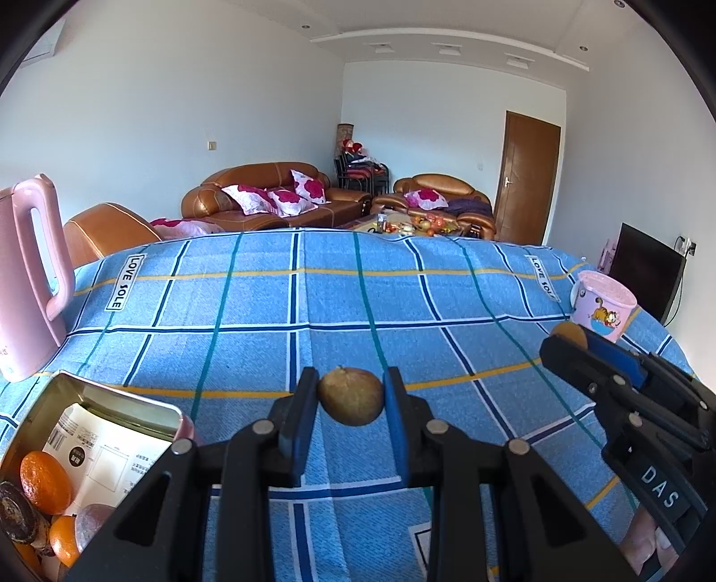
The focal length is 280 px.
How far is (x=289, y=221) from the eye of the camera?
212.3 cm

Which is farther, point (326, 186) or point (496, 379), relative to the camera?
point (326, 186)

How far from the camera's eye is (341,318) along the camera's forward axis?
0.886ft

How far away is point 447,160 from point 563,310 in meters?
3.90

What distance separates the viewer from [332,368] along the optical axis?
0.22 meters

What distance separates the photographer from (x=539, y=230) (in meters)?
3.30

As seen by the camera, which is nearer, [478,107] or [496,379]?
[496,379]

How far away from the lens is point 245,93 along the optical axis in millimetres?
2070

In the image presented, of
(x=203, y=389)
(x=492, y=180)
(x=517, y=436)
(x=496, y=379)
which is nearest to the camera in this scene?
(x=517, y=436)

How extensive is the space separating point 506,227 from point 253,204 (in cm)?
348.3

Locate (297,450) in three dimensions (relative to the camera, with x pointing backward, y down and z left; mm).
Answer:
(-74, 43, 16)

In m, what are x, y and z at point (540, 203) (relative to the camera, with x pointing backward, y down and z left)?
(-3.128, -1.533, -2.820)

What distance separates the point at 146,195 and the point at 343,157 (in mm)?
2742

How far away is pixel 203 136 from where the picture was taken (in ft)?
6.27

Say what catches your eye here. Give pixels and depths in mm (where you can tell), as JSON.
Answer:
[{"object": "brownish-green fruit", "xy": [351, 396], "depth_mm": 106}, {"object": "pink kettle", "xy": [31, 277]}, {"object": "open metal tin", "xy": [107, 398]}, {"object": "blue checked cloth", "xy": [358, 304], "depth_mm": 287}]

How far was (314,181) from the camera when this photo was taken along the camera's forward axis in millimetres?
2897

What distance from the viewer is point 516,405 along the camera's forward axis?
0.19m

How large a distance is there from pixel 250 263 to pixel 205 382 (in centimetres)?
16.1
